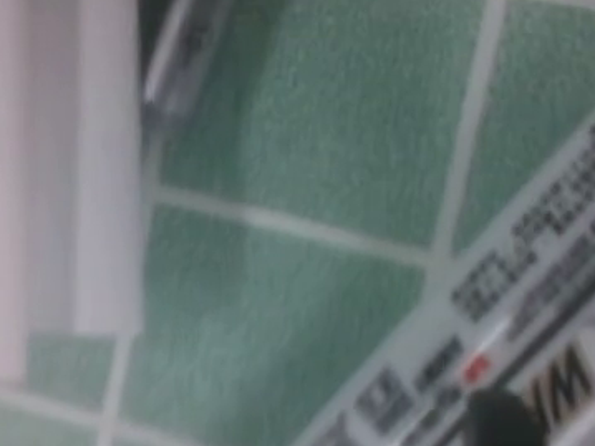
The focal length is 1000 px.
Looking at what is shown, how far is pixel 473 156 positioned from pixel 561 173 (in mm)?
16

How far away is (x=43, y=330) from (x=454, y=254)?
0.215 feet

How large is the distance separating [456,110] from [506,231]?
0.070 ft

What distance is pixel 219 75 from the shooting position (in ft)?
0.535

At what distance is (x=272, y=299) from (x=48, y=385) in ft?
0.152

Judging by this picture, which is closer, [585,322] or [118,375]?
[585,322]

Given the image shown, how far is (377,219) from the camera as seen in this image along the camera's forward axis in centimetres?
15.8

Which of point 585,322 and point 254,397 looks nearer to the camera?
point 585,322

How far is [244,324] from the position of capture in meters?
0.167

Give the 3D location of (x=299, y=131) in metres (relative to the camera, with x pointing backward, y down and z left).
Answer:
(-0.161, -0.015, 0.000)

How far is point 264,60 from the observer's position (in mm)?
161

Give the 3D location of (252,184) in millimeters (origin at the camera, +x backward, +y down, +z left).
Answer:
(-164, -6, 7)

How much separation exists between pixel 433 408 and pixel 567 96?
0.050m

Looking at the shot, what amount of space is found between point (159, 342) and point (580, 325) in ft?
0.236

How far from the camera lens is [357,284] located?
0.160 metres

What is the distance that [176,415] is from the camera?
0.567ft

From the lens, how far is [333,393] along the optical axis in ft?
0.533

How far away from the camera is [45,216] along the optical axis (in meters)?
0.156

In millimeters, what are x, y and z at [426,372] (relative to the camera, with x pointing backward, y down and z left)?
(-147, 22, -19)

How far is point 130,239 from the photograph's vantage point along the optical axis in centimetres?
15.8
